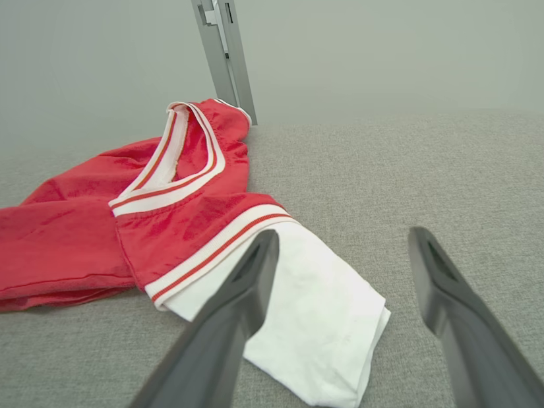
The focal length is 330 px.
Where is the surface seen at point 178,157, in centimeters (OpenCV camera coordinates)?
(-8.6, -4.4, 32.8)

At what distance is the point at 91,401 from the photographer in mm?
189

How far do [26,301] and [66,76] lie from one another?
702 millimetres

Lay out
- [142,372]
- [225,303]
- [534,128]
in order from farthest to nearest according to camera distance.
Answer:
[534,128], [142,372], [225,303]

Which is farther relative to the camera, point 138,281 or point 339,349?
point 138,281

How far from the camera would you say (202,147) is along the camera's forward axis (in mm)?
348

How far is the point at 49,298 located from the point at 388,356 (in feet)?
0.712

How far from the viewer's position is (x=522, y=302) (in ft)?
0.587

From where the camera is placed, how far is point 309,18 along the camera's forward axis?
655mm

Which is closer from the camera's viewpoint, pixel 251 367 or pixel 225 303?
pixel 225 303

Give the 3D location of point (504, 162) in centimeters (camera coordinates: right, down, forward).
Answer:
(23.9, -4.4, 30.1)

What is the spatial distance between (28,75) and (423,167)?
2.835 ft

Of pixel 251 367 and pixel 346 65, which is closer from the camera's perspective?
pixel 251 367

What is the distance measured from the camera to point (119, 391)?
190 millimetres

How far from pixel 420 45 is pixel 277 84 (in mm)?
319

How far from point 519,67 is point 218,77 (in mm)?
670

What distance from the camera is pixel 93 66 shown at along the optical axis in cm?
76.2

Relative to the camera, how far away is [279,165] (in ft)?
1.150

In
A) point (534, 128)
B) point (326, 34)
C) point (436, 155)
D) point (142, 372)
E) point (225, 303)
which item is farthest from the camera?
point (326, 34)

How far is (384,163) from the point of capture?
1.069ft

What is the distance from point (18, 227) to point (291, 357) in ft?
0.737

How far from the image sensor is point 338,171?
32.4cm

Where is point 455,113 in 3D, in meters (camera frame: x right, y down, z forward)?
(0.263, -0.132, 0.434)
